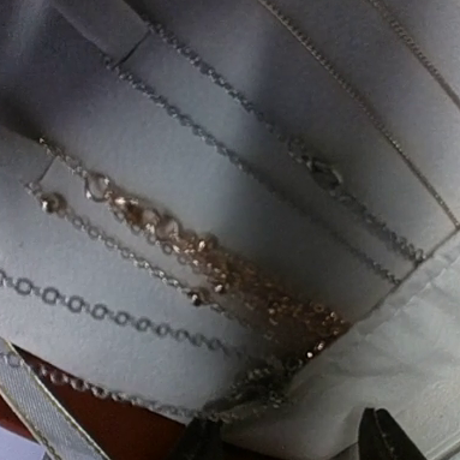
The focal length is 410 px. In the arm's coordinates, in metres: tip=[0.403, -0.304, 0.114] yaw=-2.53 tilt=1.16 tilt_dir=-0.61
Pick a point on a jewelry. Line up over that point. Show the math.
Jewelry: pixel (324, 174)
Spot straight below the gripper: (310, 432)
Gap right in the image ≈ 0.036 m
Gap up in the image ≈ 0.039 m
Image right, in the arm's axes = (cos(yaw), sin(yaw)) = (cos(-2.53), sin(-2.53)) = (-0.819, -0.574)
Image up, in the arm's axes = (-sin(yaw), cos(yaw)) = (0.574, -0.819)
Move = gap right · image right + gap up · image up = 0.036 · (-0.819, -0.574) + 0.039 · (0.574, -0.819) = (-0.007, -0.053) m
Target = tip + move = (0.403, -0.304) + (-0.007, -0.053) = (0.396, -0.357) m
Length of the move = √((-0.007)² + (-0.053)²) = 0.053 m
Already lined up (within 0.02 m)? 0.053 ≥ 0.02, so no
